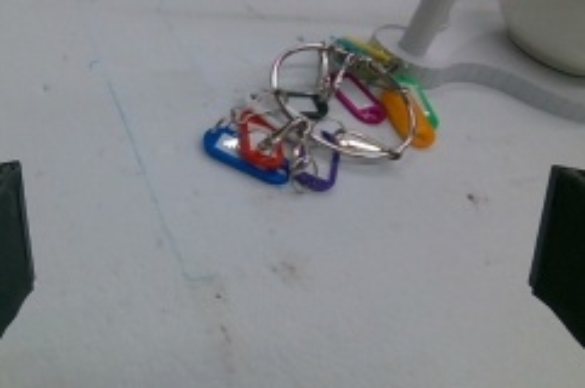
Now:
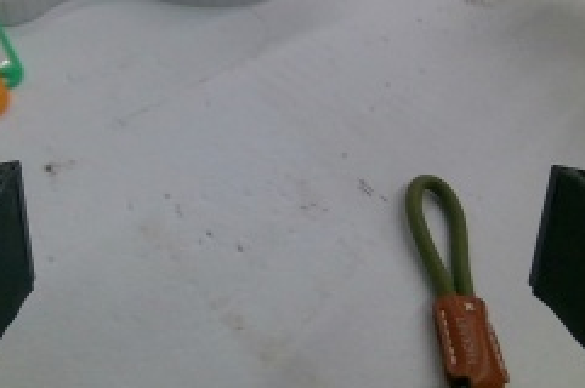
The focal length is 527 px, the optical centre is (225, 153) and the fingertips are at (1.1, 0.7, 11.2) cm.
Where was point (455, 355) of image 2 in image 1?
out of view
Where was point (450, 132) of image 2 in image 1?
out of view
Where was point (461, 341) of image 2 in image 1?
out of view
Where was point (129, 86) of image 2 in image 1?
[516, 158]
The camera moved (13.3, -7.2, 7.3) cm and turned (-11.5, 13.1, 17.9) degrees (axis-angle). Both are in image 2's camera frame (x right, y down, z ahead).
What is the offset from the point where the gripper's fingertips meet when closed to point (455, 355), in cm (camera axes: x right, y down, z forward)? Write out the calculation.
In image 1: out of view, so can't triangulate
Depth by eye: about 19.3 cm
Right of the camera = (x - centre x) * depth / focal length = (455 - 225) * 19.3 / 527 = 8.4 cm
Down from the camera = (y - centre y) * depth / focal length = (355 - 153) * 19.3 / 527 = 7.4 cm
Offset = (right, down, depth) - fingertips = (8.4, 7.4, 19.3) - (1.1, 0.7, 11.2) = (7.3, 6.7, 8.1) cm
Between the fingers? no
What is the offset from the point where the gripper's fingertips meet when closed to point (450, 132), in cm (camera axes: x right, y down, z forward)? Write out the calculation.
In image 1: out of view, so can't triangulate
Depth by eye: about 29.3 cm
Right of the camera = (x - centre x) * depth / focal length = (450 - 225) * 29.3 / 527 = 12.5 cm
Down from the camera = (y - centre y) * depth / focal length = (132 - 153) * 29.3 / 527 = -1.2 cm
Offset = (right, down, depth) - fingertips = (12.5, -1.2, 29.3) - (1.1, 0.7, 11.2) = (11.4, -1.9, 18.1) cm
Between the fingers? no
